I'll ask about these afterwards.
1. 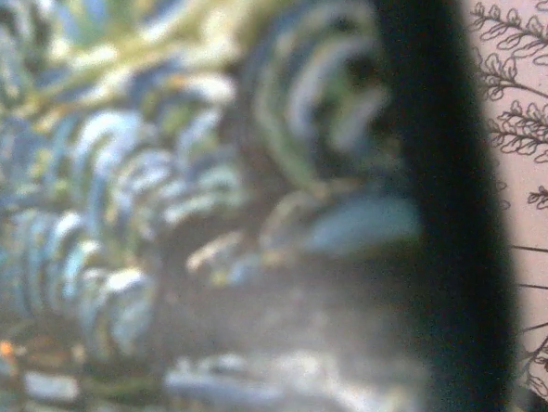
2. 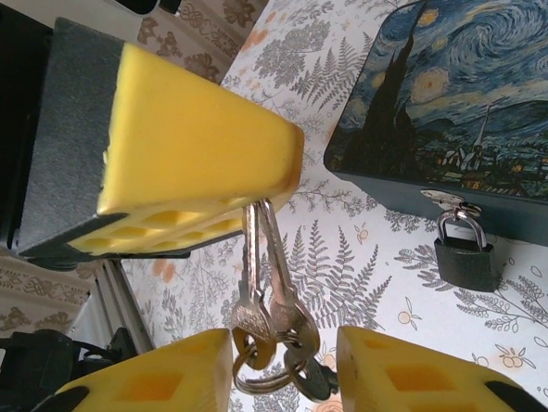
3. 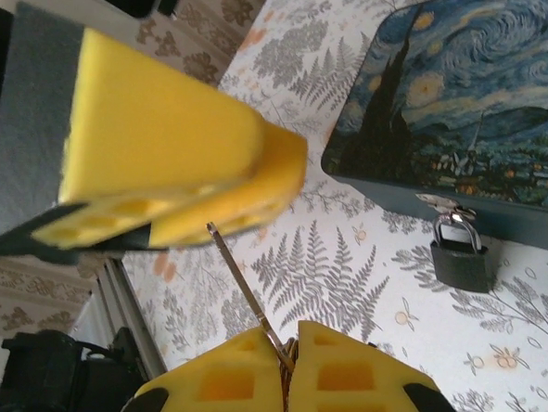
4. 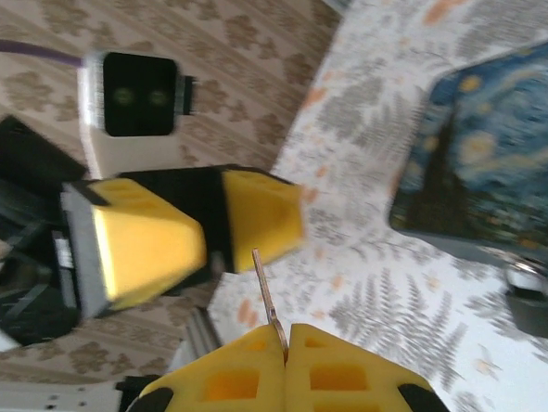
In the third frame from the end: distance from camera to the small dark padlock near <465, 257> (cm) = 19.8
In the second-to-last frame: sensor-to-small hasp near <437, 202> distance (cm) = 19.0
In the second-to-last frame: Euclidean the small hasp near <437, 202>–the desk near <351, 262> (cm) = 11.1
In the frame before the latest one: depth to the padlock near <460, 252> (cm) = 20.1
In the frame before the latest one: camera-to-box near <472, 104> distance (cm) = 17.9
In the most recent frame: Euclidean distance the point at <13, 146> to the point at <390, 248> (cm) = 31.5
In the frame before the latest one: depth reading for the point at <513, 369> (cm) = 18.6
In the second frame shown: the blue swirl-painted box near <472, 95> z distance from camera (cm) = 18.0
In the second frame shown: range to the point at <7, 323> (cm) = 64.5
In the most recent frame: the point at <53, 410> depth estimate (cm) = 37.7
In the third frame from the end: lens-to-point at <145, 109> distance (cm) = 6.9
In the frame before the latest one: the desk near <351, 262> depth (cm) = 28.8
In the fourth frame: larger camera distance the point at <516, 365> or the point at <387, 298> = point at <387, 298>
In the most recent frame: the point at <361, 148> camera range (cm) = 46.9
